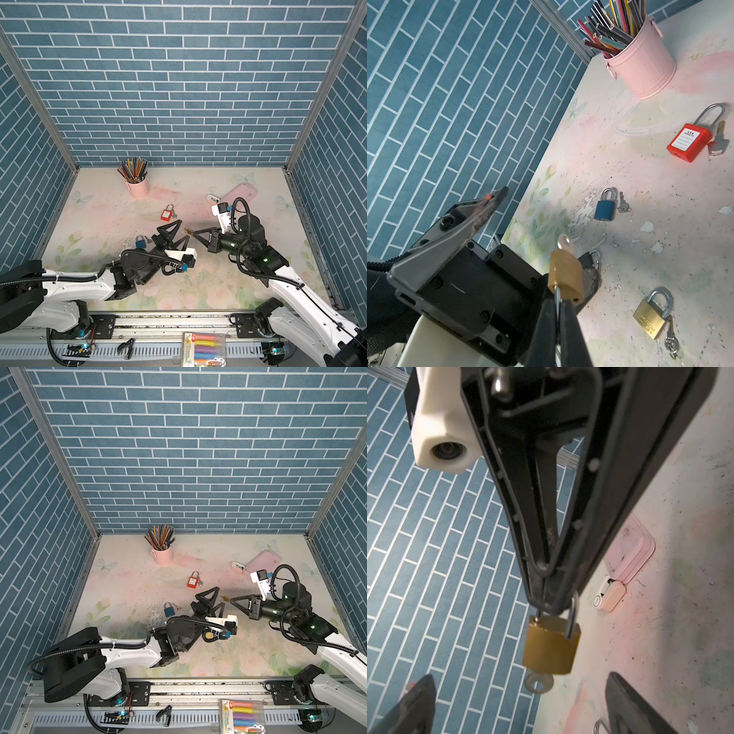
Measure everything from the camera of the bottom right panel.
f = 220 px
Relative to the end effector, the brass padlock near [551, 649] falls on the right.
